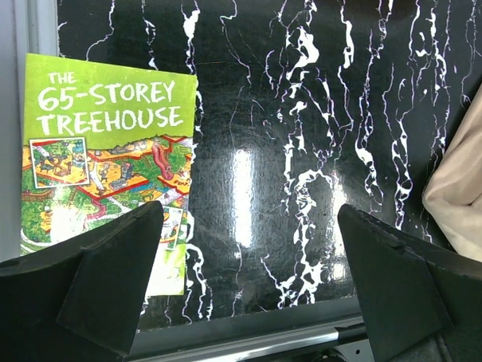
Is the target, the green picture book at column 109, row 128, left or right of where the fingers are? Left
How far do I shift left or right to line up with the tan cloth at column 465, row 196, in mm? Right 274 millimetres
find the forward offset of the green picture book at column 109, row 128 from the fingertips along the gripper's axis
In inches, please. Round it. 4 inches
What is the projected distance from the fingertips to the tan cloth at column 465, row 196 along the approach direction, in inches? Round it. 6 inches
